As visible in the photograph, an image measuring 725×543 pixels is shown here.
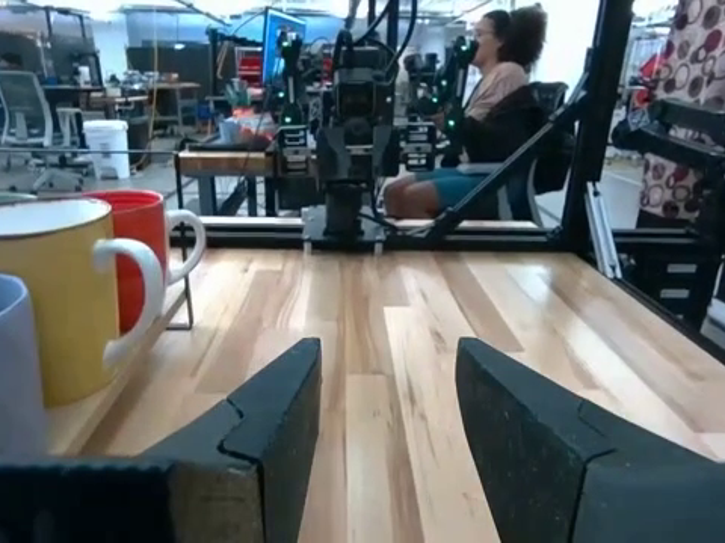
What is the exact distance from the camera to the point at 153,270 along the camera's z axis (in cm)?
29.5

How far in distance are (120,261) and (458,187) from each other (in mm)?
1956

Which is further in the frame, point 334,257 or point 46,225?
point 334,257

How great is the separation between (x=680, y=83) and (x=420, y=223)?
2.748 meters

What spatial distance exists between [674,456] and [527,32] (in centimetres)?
257.1

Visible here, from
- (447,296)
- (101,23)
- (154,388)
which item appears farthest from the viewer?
(101,23)

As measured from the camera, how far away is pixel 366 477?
32.1cm

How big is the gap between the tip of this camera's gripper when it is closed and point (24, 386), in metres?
0.219

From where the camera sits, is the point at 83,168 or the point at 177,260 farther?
the point at 83,168

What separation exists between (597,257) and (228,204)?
1746 mm

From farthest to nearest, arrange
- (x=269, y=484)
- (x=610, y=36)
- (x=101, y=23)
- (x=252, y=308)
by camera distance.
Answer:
(x=101, y=23)
(x=610, y=36)
(x=252, y=308)
(x=269, y=484)

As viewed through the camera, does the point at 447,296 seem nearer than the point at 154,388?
No

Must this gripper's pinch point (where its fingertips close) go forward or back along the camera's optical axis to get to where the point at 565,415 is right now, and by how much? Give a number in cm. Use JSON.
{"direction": "back", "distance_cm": 3.9}

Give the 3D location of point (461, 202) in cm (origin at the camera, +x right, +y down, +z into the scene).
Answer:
(15.1, -10.5, 75.7)

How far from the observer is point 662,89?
2.979 metres

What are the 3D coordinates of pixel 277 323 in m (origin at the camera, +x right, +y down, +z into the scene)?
(-0.092, 0.056, 0.524)

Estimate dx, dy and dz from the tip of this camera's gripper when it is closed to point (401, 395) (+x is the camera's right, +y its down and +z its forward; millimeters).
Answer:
(24, 84, 299)

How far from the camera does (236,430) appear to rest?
6.4 cm

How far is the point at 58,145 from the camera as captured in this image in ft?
16.325

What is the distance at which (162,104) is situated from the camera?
515.6 cm

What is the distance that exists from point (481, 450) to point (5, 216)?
0.326 meters

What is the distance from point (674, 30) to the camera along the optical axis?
9.301 ft

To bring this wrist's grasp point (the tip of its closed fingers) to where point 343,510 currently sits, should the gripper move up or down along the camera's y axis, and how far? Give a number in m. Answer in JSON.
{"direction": "down", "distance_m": 0.126}

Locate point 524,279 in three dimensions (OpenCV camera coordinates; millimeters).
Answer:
(219, 11, 666)

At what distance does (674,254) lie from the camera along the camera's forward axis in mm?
781

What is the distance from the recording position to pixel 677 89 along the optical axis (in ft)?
9.284

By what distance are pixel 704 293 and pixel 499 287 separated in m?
0.409
